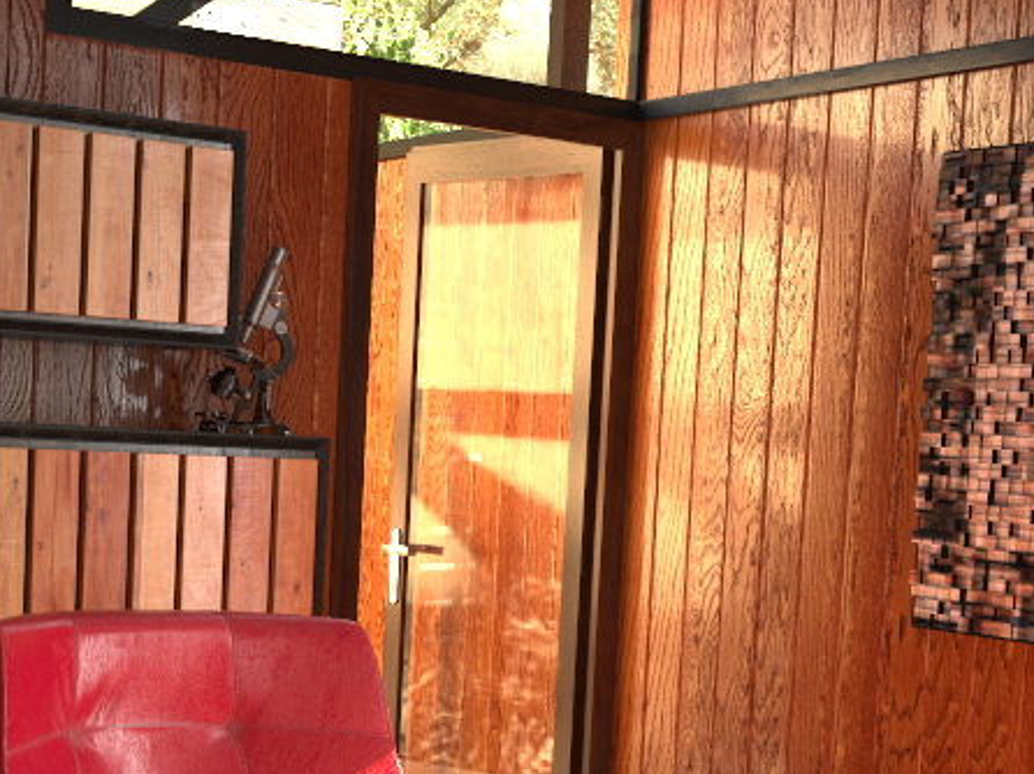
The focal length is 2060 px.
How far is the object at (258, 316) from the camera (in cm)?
382.8
